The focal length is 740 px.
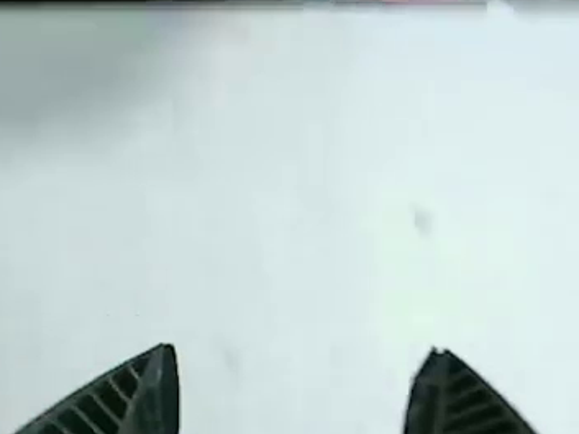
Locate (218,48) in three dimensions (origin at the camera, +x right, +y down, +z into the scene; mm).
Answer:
(-42, -101, 446)

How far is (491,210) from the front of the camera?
42.7 centimetres

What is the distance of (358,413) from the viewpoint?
0.364 meters

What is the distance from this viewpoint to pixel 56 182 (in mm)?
393

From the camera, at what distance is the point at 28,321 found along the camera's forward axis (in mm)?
359

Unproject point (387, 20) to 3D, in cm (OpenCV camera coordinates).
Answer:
(6.1, -12.2, 48.0)

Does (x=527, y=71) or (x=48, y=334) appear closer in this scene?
(x=48, y=334)

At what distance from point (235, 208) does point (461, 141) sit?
0.141 metres

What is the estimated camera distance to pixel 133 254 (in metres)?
0.382

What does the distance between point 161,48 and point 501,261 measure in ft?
0.748

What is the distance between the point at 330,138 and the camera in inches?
17.10

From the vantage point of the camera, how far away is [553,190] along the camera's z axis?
0.440 meters

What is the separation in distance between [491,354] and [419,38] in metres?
0.204

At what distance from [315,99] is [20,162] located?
0.174m

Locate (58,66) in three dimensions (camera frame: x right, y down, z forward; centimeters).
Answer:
(-13.3, -8.7, 42.2)

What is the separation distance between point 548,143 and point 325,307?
0.173 m

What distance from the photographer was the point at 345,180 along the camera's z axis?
0.423 m

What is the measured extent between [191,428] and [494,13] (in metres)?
0.325

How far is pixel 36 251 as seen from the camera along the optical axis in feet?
1.229
